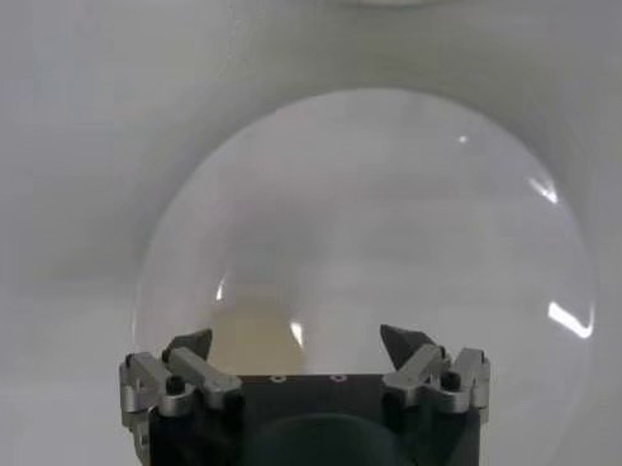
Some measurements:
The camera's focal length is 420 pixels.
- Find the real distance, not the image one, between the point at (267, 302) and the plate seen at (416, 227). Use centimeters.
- ~11.6 cm
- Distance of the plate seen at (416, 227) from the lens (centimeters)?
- ~29.8 cm
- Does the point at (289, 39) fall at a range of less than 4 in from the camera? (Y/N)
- N
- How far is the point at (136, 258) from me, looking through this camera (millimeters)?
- ~274 mm
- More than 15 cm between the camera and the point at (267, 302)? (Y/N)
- Y
